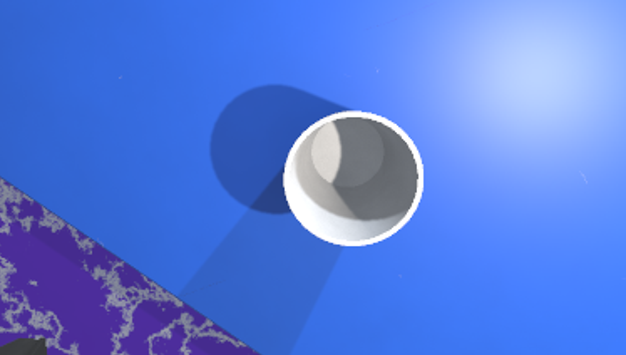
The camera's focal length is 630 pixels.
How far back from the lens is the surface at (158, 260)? 43.9 cm.
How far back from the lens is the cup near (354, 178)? 41.9 cm.
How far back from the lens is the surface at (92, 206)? 43.0 cm.
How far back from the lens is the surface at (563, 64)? 40.3 cm.
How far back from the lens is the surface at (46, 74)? 40.7 cm.
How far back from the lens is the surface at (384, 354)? 45.6 cm.
